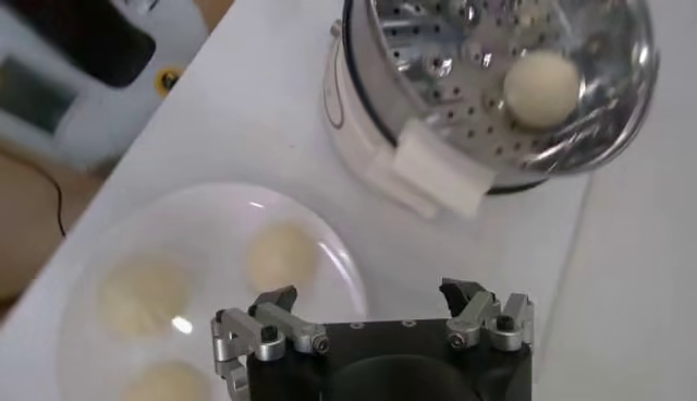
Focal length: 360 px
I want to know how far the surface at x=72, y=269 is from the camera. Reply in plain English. The estimated depth of the surface at x=72, y=269 from the camera is 36.8cm.
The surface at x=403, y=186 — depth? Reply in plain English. Relative to the camera, the surface at x=403, y=186 sits at a depth of 35.1cm.
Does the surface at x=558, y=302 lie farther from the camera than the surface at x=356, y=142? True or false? True.
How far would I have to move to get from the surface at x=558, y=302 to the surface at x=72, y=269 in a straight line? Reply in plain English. The real-world distance between the surface at x=558, y=302 and the surface at x=72, y=269 is approximately 62.6cm.
